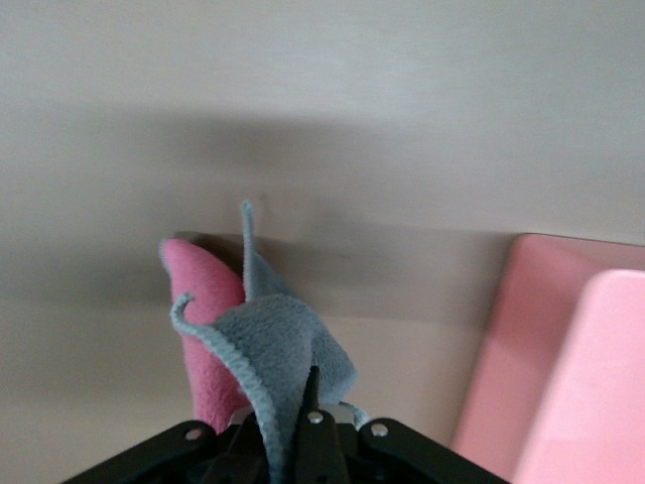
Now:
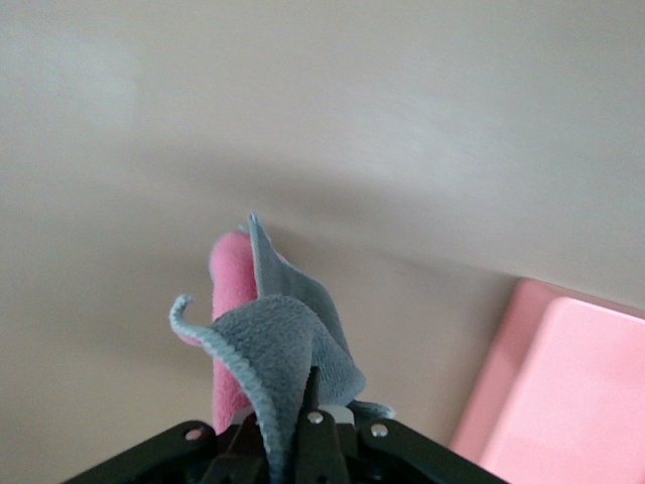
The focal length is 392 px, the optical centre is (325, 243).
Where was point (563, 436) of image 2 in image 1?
[588, 423]
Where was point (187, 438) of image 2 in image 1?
on the gripper
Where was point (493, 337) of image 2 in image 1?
[487, 319]
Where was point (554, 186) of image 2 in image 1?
[556, 89]
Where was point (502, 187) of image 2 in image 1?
[478, 102]
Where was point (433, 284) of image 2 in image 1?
[397, 263]
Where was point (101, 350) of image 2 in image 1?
out of view
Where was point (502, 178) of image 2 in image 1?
[477, 89]
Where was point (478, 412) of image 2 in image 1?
[480, 423]
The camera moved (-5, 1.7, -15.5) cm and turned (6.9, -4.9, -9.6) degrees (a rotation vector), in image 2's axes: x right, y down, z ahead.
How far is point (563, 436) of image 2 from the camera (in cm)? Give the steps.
In image 1: (588, 423)
Lens distortion: small
Without the rotation = (588, 423) rotated by (-6.9, 4.9, 9.6) degrees = (619, 550)
Shift in y = 550 - 436 = 114 px
Pixels from centre = 550 - 243 = 307 px
Depth = (focal length * move down - pixels from centre * move ahead) / shift = (392 * 1.7 - 307 * (-15.5)) / 114 = (666.4 - (-4758.5)) / 114 = 5424.9 / 114 = 47.6 cm
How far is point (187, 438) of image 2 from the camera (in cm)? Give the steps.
In image 1: it moves with the camera, so can't triangulate
Estimated depth ~ 10.6 cm
